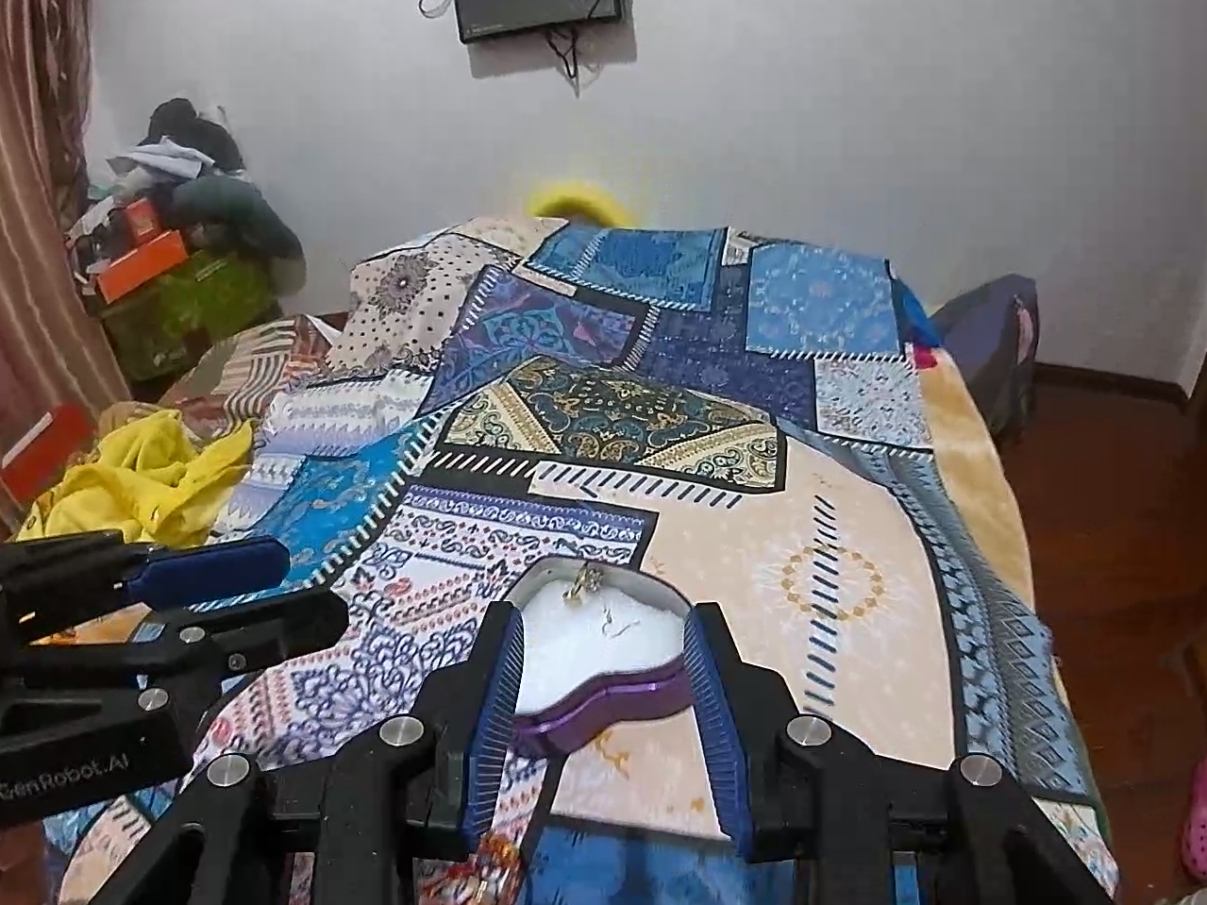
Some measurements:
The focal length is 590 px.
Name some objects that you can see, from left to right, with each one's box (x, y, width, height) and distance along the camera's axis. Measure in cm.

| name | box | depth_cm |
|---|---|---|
| yellow cloth | [15, 411, 238, 136] | 55.2 |
| orange box | [96, 230, 92, 73] | 116.0 |
| orange box | [124, 198, 38, 47] | 107.8 |
| yellow cloth | [918, 349, 116, 258] | 48.7 |

